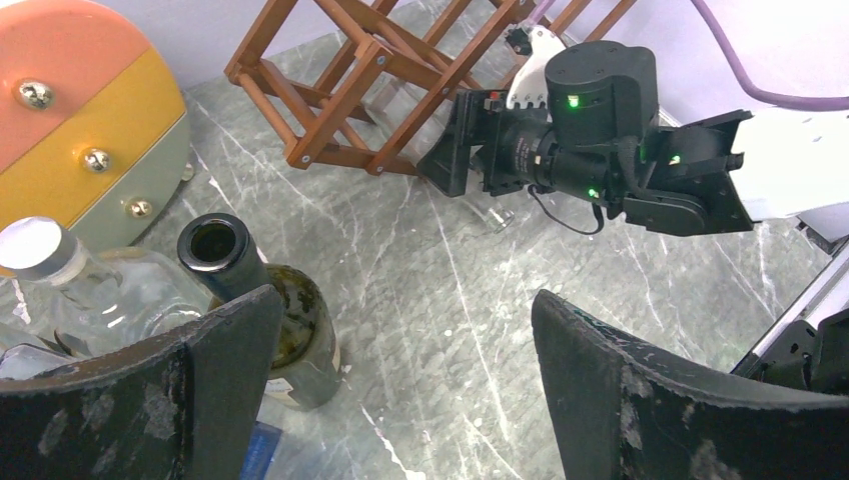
If you stood opposite the camera facing the lens, which side is the silver cap at pixel x=36, y=242 on, right or left?
=> right
For someone standing across from the camera and looking straight back at it, is the bottle at pixel x=216, y=247 to the left or right of the silver cap at pixel x=36, y=242?
=> left
Does the bottle at pixel x=216, y=247 fall inside the right half of the frame?
=> no
